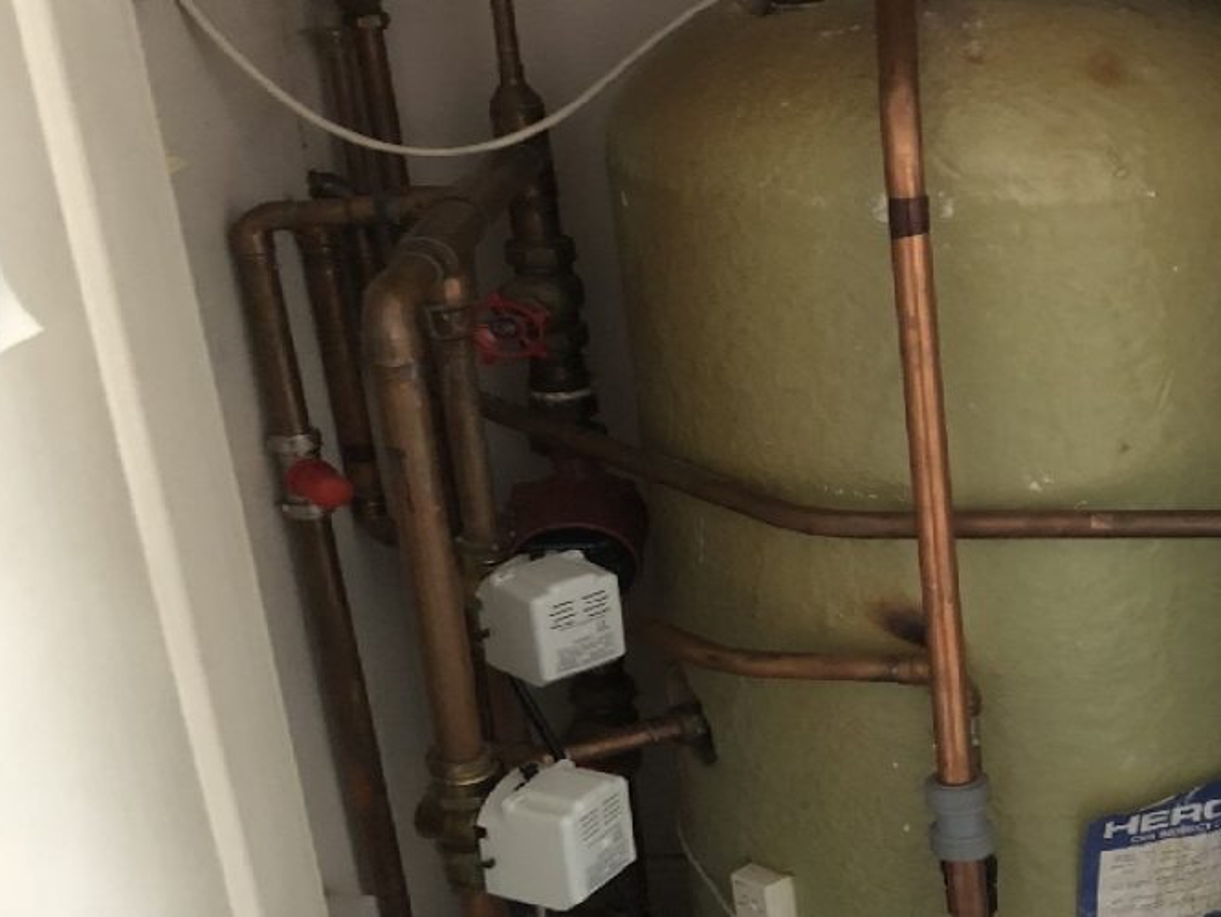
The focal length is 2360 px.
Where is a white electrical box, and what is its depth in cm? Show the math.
Location: (552, 617)
Endpoints: (483, 618), (620, 617)
Apparent size = √((620 - 483)² + (618 - 617)²) = 137 px
True size ≈ 8.5 cm
Distance from the camera = focal length × true size / apparent size = 2360 × 8.5 / 137 = 146.4 cm
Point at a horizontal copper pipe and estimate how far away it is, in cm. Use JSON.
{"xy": [965, 523], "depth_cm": 136.0}
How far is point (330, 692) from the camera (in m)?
1.580
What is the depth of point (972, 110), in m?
1.305
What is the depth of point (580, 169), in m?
1.743
